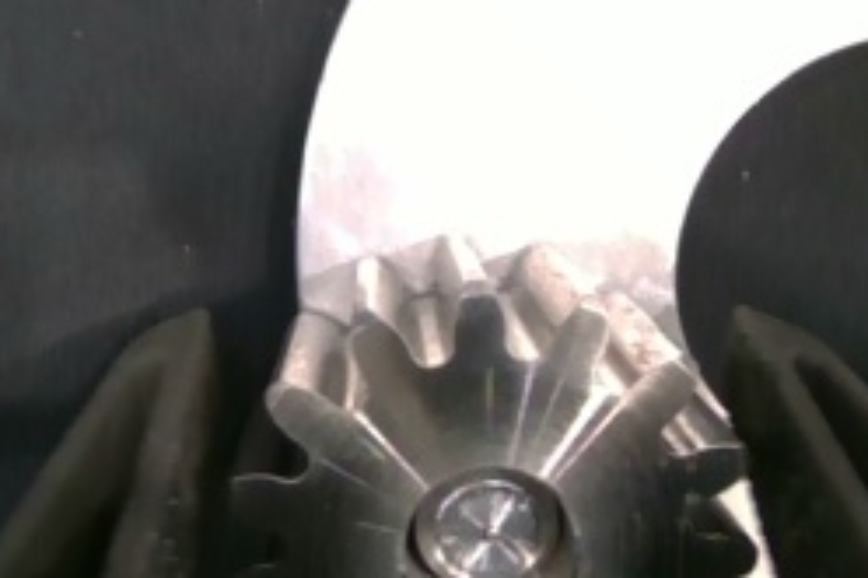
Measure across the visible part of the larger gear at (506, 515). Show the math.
Physical size ≈ 3.9 cm
Opposite edges: (306, 454), (704, 577)
Size in pixels = √((704 − 306)² + (577 − 454)²) = 417 px
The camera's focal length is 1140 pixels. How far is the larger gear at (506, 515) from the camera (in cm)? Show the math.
Depth = focal length × physical size ÷ size in pixels = 1140 × 3.9 ÷ 417 = 10.7 cm
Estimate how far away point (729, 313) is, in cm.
13.7
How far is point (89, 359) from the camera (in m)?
0.138
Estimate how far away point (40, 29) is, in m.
0.127
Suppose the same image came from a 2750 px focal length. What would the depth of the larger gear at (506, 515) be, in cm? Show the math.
Depth = focal length × physical size ÷ size in pixels = 2750 × 3.9 ÷ 417 = 25.7 cm
